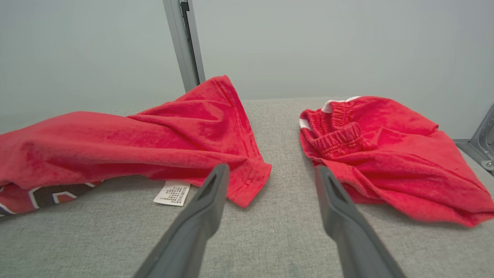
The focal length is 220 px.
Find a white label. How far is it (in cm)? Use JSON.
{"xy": [172, 195], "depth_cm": 19.8}
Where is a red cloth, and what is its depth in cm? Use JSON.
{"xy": [394, 160], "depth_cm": 18.4}
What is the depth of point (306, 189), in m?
0.210
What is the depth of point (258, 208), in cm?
19.2
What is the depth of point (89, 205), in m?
0.188
